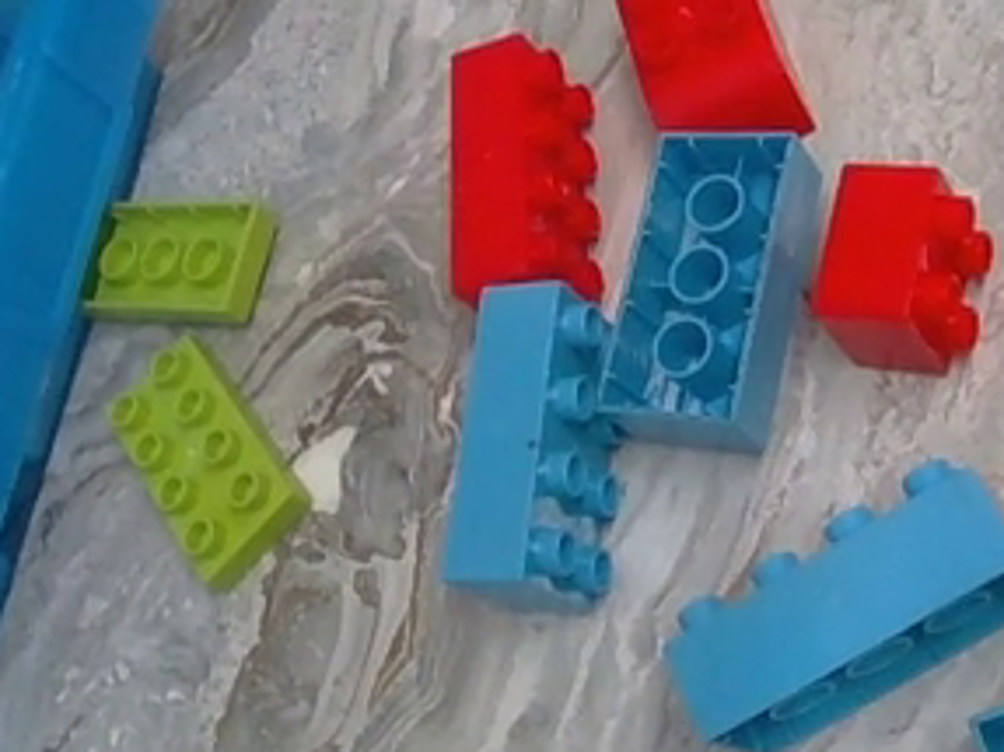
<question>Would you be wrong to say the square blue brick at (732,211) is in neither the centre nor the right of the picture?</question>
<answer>Yes</answer>
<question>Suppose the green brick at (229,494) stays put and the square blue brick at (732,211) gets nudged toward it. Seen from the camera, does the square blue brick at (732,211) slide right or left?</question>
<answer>Left</answer>
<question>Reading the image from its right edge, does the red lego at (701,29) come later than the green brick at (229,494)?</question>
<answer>No</answer>
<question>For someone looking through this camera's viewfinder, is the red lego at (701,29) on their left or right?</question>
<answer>Right</answer>
